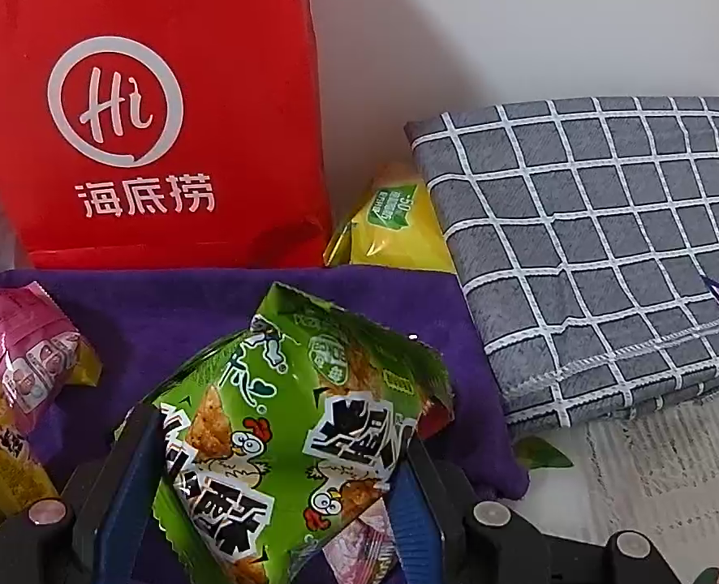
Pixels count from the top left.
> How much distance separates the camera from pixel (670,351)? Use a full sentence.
The z-distance from the camera to pixel (670,351) is 0.267 meters.
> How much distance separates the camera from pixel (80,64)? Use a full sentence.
The z-distance from the camera to pixel (80,64) is 0.222 meters.
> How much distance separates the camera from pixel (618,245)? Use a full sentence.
The z-distance from the camera to pixel (618,245) is 0.317 meters.
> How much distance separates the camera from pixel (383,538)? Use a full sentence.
The z-distance from the camera to pixel (383,538) is 0.194 meters.
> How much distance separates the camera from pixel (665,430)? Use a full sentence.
The z-distance from the camera to pixel (665,430) is 0.266 meters.
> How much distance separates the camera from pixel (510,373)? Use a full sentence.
The z-distance from the camera to pixel (510,373) is 0.260 meters.
